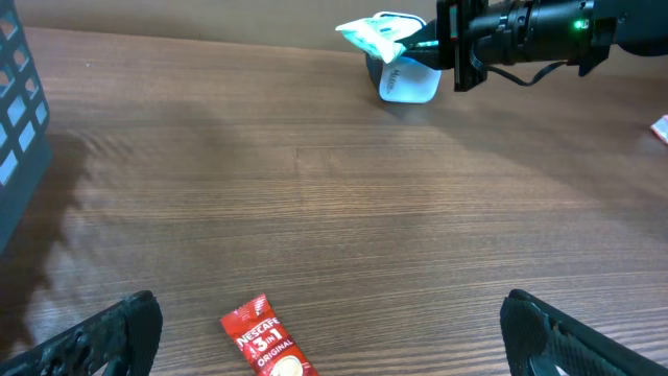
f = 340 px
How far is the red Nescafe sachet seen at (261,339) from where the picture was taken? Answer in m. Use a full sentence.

The red Nescafe sachet seen at (261,339) sits 0.214 m from the camera.

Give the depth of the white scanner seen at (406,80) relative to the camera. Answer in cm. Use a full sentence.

The estimated depth of the white scanner seen at (406,80) from the camera is 47.1 cm.

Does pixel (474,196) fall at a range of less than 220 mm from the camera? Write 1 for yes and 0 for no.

0

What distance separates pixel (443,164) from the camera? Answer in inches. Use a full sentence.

In this image, the depth of pixel (443,164) is roughly 15.9 in.

